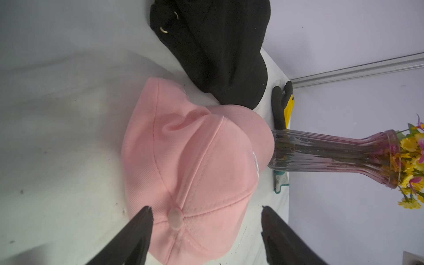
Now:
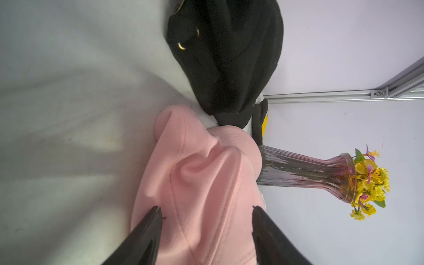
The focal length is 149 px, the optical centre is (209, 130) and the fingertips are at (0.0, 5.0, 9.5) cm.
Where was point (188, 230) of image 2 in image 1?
[164, 173]
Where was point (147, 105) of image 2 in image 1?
[136, 80]
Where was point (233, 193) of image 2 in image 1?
[208, 147]
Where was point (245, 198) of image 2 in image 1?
[222, 154]
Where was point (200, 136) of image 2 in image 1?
[175, 99]
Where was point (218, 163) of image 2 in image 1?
[197, 123]
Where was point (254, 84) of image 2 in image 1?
[234, 52]
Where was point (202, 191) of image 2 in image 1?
[179, 143]
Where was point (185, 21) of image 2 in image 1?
[162, 7]
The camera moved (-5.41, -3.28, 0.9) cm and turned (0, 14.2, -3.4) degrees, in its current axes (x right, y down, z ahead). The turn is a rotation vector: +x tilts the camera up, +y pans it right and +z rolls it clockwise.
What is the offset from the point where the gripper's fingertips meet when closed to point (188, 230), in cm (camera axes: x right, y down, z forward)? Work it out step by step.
Match in image 1: (164, 173)
Lens distortion: small
Without the rotation = (164, 173) rotated by (0, -14.2, 3.4) degrees = (117, 174)
Parallax in x = 117 - 188 = -71 px
Pixels from centre = 117 - 209 = -92 px
Depth = (focal length × move right - pixels from centre × move ahead) / parallax = (149 × (-5.41) - (-92) × 0.9) / (-71) = (-806.09 - (-82.8)) / (-71) = -723.29 / (-71) = 10.2 cm
Right of the camera ≈ -1.4 cm
Down from the camera ≈ 6.4 cm
From the fingertips = (right, down, depth) - fingertips = (-1.4, 6.4, 10.2) - (0.0, 5.0, 9.5) = (-1.4, 1.4, 0.7) cm
Between the fingers? maybe
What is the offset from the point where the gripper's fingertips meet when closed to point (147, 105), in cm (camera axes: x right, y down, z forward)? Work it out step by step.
Match in image 1: (136, 80)
Lens distortion: small
Without the rotation = (136, 80) rotated by (0, -14.2, 3.4) degrees = (87, 65)
Parallax in x = 87 - 147 = -60 px
Pixels from centre = 87 - 209 = -122 px
Depth = (focal length × move right - pixels from centre × move ahead) / parallax = (149 × (-5.41) - (-122) × 0.9) / (-60) = (-806.09 - (-109.8)) / (-60) = -696.29 / (-60) = 11.6 cm
Right of the camera = (x - centre x) × depth / focal length = (147 - 209) × 11.6 / 149 = -4.8 cm
Down from the camera = (y - centre y) × depth / focal length = (105 - 130) × 11.6 / 149 = -1.9 cm
From the fingertips = (right, down, depth) - fingertips = (-4.8, -1.9, 11.6) - (0.0, 5.0, 9.5) = (-4.8, -6.9, 2.1) cm
Between the fingers? no
